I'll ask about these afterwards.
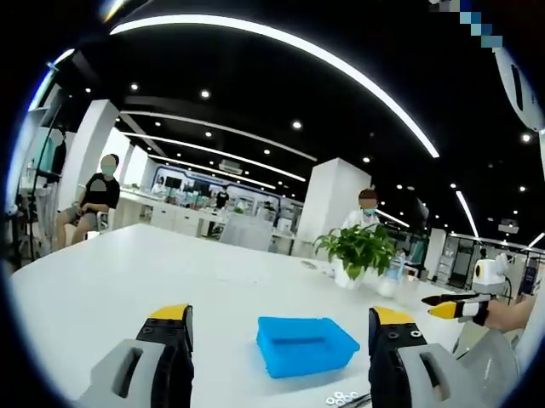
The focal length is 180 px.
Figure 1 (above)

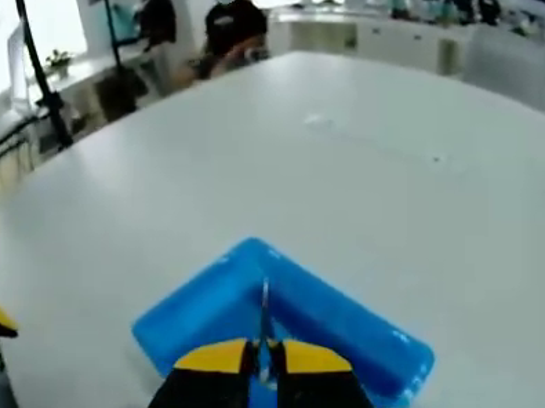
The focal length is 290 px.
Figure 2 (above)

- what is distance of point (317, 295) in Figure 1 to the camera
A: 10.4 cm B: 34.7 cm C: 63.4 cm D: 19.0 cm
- C
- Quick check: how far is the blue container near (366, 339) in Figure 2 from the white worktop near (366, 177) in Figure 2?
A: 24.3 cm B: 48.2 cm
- A
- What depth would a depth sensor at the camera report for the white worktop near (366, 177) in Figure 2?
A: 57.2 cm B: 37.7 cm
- B
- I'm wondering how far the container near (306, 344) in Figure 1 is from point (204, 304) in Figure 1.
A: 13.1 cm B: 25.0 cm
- B
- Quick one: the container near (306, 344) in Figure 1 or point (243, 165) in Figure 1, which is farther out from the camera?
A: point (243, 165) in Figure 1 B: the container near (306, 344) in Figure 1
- A
